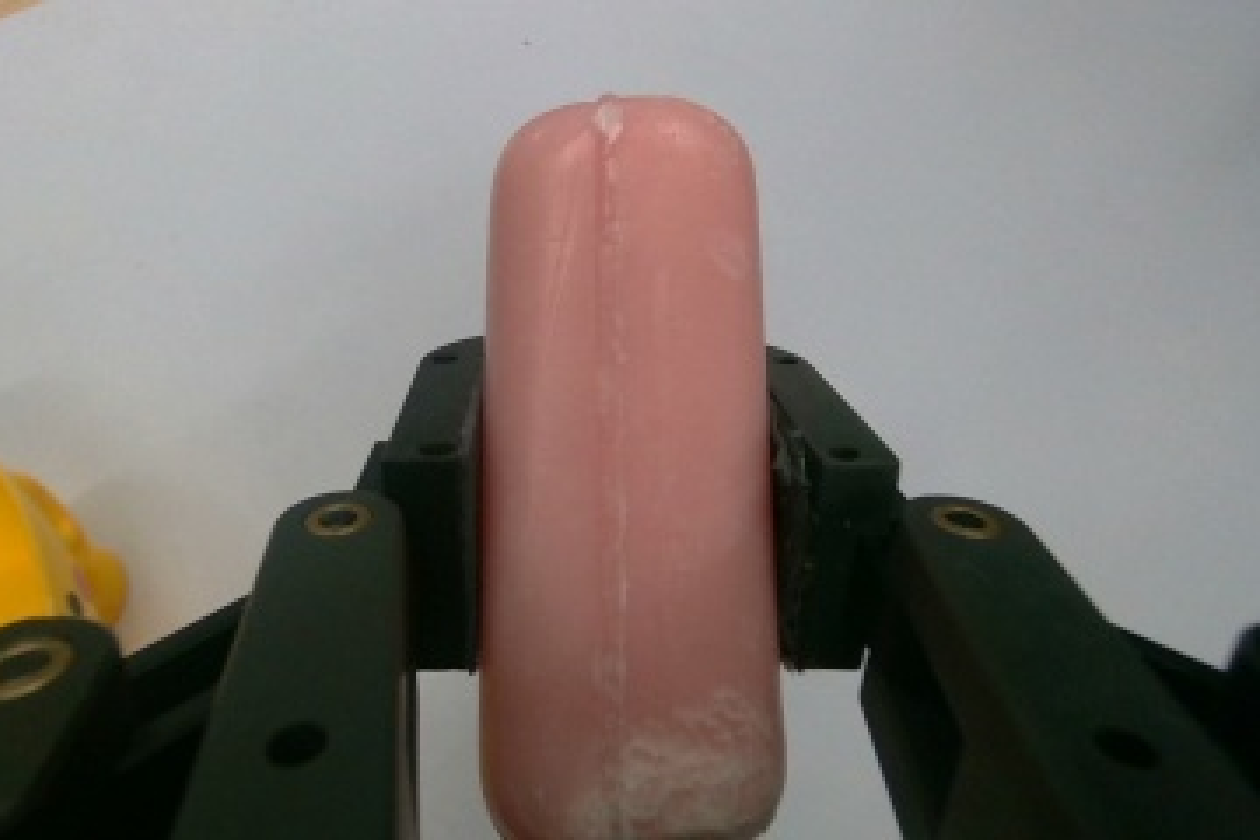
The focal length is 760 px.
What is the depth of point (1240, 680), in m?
0.061
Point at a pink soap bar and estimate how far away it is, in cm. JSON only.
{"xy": [628, 582], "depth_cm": 7.3}
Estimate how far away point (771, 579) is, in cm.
8.1
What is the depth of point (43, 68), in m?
0.293
